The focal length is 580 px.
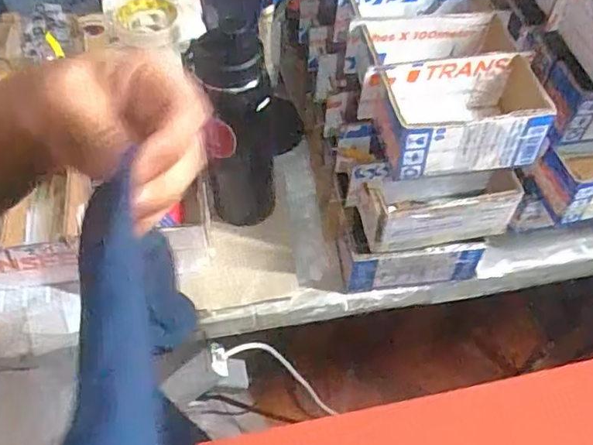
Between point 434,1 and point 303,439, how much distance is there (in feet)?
1.65

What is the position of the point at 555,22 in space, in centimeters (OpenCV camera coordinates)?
(27.3, -21.1, 59.0)

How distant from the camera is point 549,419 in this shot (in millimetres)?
457

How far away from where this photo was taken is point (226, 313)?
2.218ft

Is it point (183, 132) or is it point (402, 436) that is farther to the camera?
point (402, 436)

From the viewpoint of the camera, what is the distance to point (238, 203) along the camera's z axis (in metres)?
0.87

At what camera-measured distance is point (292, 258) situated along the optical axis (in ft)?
2.38

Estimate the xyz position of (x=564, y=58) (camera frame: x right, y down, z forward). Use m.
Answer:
(0.281, -0.172, 0.587)

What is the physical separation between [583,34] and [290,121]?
1.513ft

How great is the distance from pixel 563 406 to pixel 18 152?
43.0 centimetres

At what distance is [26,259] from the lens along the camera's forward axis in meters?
0.65

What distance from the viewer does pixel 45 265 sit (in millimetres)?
666

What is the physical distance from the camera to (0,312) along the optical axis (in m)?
0.68

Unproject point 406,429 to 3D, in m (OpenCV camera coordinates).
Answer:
(0.086, 0.160, 0.459)

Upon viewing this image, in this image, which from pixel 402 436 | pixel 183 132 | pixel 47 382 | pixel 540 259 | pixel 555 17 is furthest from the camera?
pixel 47 382

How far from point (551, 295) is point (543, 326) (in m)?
0.06

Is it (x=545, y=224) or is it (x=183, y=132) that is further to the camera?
(x=545, y=224)

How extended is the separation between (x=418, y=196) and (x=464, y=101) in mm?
117

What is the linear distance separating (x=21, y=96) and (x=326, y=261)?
458 millimetres

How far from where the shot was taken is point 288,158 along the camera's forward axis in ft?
2.71

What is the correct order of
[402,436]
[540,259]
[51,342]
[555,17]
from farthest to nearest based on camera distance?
[540,259] → [51,342] → [555,17] → [402,436]

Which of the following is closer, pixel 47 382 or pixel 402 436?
pixel 402 436

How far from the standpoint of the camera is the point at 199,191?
673mm
